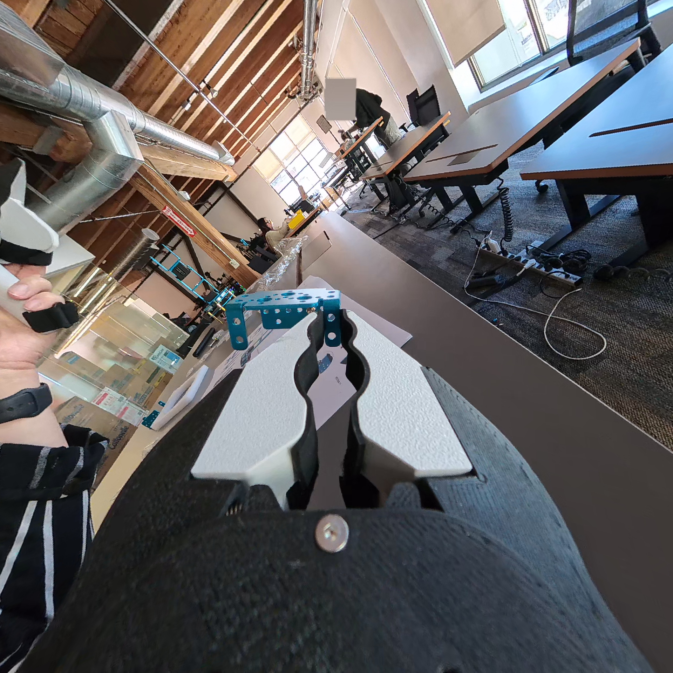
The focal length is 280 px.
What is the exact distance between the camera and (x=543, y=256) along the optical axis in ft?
5.277

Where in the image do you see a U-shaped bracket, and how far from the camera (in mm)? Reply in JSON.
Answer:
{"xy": [287, 309], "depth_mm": 148}

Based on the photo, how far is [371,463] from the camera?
0.230 feet

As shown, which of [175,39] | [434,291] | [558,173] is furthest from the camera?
[175,39]

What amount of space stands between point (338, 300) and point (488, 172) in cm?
163.5

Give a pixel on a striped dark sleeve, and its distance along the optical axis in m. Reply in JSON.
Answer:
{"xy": [40, 510], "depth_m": 0.285}

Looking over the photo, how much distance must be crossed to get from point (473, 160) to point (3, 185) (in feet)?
6.095

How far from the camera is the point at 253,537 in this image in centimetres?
5.0

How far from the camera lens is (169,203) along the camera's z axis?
364.5 cm

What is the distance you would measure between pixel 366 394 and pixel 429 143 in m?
3.439

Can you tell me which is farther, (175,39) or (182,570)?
(175,39)

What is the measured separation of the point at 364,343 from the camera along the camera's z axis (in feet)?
0.350

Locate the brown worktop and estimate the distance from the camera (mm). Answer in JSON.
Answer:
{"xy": [491, 382], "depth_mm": 153}

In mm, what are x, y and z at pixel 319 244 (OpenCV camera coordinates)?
(-46, -248, 763)

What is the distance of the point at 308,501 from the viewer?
0.598 ft

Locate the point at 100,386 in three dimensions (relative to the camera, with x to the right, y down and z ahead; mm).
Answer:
(-2476, 524, 2961)

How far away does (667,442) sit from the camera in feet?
2.784

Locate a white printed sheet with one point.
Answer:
[383, 324]

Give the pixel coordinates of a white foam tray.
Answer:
(182,395)

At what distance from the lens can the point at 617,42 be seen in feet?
5.105

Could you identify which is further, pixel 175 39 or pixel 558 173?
pixel 175 39

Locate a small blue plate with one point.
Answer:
(150, 419)

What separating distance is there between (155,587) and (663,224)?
1916 mm
